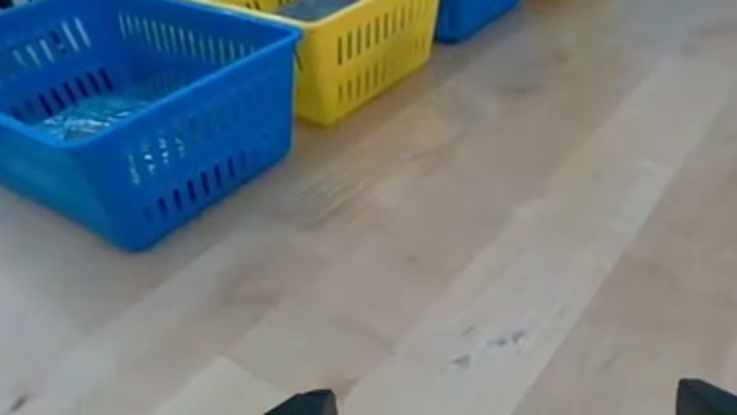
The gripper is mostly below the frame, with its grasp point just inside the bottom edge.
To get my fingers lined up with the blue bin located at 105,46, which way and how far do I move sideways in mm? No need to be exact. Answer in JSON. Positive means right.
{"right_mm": -189}
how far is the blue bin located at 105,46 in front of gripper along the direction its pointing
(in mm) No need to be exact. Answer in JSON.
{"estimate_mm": 260}
